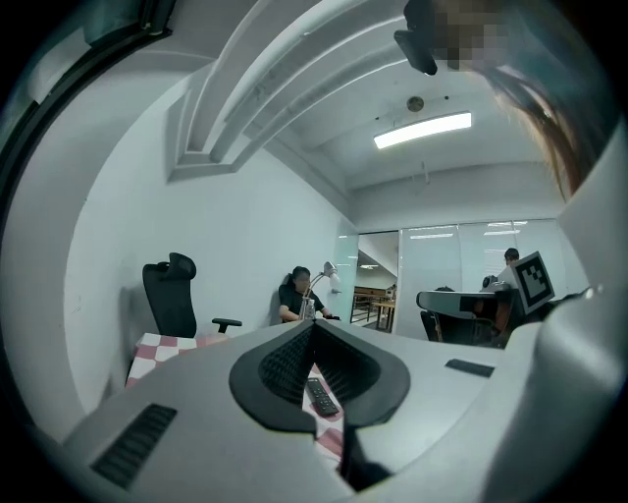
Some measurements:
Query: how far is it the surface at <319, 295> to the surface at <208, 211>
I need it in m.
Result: about 1.84 metres
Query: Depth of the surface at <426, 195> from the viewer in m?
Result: about 2.52 metres
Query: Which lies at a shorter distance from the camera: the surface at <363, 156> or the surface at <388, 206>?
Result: the surface at <363, 156>
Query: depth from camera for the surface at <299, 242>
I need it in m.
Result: about 1.98 metres
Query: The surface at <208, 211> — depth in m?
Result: about 1.14 metres
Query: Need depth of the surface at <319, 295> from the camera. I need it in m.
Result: about 2.25 metres
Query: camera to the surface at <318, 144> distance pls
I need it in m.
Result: about 2.19 metres
